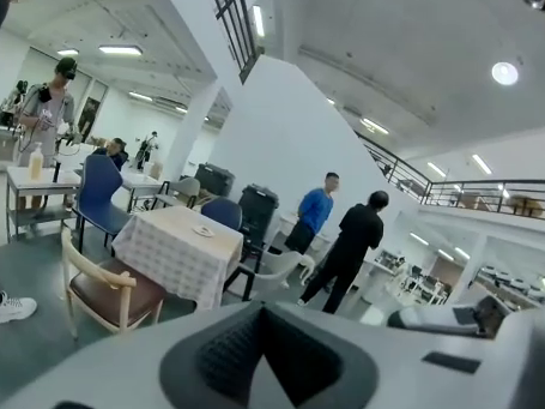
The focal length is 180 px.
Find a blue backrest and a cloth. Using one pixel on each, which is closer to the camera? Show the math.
Blue backrest: at (222, 210), depth ≈ 183.0 cm
Cloth: at (158, 242), depth ≈ 94.1 cm
Compare the depths: 94.1 < 183.0
Closer: cloth
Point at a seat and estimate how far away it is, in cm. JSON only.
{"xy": [104, 289], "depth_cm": 62.3}
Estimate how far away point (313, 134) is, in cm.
321.2
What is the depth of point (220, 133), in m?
3.348
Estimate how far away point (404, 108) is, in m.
4.500
